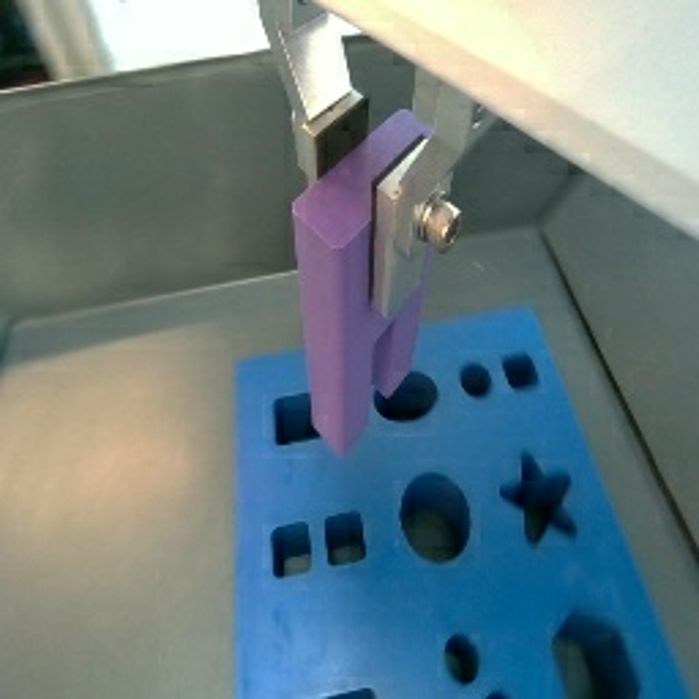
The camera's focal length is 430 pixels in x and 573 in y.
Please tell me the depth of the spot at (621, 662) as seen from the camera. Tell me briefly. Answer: Maybe 22.6 cm.
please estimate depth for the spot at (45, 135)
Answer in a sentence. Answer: It's 33.4 cm away.
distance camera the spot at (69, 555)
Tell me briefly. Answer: Somewhere near 30.6 cm.
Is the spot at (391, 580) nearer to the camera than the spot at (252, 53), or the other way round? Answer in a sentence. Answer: The closer one is the spot at (391, 580).
